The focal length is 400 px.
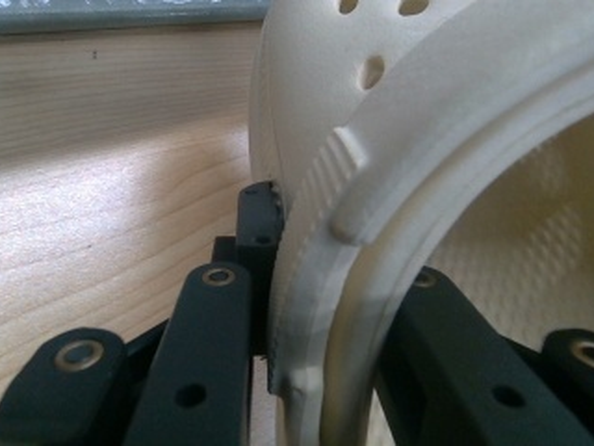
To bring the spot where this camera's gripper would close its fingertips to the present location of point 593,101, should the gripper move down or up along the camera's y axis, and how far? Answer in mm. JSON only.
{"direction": "up", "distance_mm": 19}

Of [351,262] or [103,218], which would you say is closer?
[351,262]

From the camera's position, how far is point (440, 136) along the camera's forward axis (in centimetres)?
5.9

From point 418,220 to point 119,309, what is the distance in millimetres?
121

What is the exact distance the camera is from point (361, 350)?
71 mm

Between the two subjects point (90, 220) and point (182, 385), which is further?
point (90, 220)

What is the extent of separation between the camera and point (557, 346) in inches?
2.54

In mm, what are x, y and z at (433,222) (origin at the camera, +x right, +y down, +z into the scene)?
(21, 0, 65)

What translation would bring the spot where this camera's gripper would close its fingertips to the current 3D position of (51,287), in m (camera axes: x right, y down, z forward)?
(-0.088, 0.020, 0.022)

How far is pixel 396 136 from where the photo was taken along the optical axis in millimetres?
61

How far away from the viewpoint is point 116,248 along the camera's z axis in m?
0.15

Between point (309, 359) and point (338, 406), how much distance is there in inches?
0.44

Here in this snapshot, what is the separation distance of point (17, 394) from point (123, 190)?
0.12 m

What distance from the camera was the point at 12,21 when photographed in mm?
149

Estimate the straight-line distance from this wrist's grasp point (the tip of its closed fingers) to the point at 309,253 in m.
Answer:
0.05

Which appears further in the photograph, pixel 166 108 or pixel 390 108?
pixel 166 108

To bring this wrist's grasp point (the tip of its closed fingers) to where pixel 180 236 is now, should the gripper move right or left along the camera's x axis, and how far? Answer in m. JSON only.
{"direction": "left", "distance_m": 0.051}

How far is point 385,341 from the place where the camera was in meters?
0.07

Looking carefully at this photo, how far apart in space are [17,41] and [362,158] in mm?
162

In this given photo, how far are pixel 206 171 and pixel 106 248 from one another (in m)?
0.06

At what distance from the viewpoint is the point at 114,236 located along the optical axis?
151 millimetres

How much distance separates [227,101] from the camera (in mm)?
199

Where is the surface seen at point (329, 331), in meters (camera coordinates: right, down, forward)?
(0.006, 0.019, 0.071)

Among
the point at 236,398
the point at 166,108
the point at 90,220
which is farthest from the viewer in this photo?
the point at 166,108

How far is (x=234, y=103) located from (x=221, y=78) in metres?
0.01

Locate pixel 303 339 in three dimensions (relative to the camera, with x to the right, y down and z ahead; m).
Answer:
(0.001, 0.020, 0.070)

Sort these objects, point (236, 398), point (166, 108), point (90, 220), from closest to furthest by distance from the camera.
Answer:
point (236, 398)
point (90, 220)
point (166, 108)
